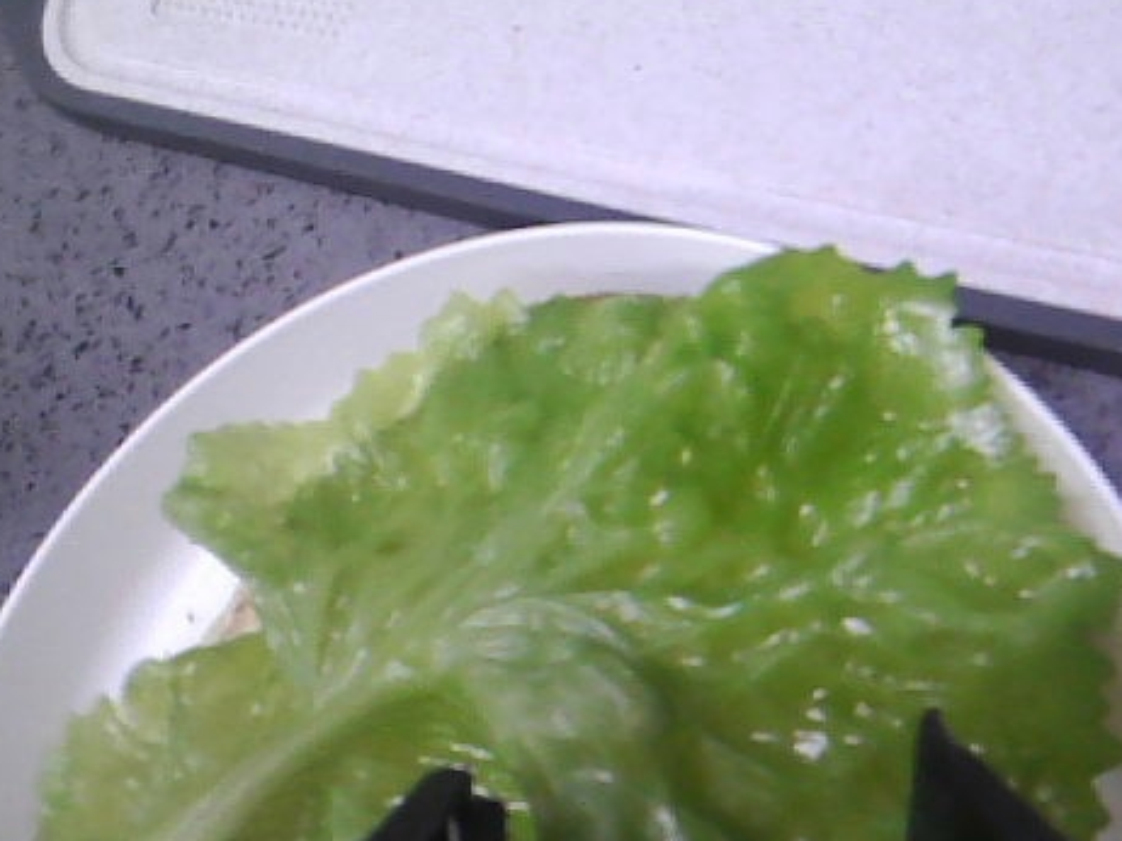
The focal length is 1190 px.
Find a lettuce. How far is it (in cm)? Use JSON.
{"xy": [683, 504], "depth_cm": 15.3}
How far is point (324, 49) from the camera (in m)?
0.248
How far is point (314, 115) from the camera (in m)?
0.241
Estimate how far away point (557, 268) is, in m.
0.195
